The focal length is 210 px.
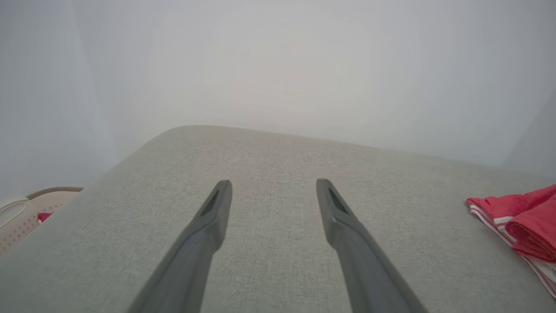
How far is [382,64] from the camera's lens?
0.562 metres

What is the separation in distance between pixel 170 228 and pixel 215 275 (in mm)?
81

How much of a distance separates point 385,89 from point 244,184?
1.641 feet

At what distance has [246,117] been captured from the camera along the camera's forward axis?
67.5 cm

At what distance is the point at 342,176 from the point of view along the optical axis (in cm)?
36.6

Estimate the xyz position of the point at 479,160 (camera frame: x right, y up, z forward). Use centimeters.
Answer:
(66.6, -3.1, 66.9)

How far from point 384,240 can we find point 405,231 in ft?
0.123

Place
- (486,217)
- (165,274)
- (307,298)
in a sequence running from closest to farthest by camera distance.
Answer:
1. (165,274)
2. (307,298)
3. (486,217)

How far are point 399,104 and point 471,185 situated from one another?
0.311 meters

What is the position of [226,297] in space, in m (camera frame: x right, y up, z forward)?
(-0.044, -0.131, 0.188)

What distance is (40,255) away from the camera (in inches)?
8.16

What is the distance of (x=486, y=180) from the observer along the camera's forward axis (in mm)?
388

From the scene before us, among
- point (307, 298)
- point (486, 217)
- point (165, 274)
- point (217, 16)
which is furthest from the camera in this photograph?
point (217, 16)

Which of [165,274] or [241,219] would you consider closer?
[165,274]

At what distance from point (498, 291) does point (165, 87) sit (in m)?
0.806

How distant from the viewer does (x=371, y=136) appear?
66.7 centimetres

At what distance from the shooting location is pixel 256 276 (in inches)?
8.21

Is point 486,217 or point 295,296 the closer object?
point 295,296

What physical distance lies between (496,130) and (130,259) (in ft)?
3.071

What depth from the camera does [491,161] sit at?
2.197ft

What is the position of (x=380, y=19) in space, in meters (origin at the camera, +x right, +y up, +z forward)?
(0.254, 0.318, 0.506)

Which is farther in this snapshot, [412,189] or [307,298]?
[412,189]

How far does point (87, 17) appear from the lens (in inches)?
21.60
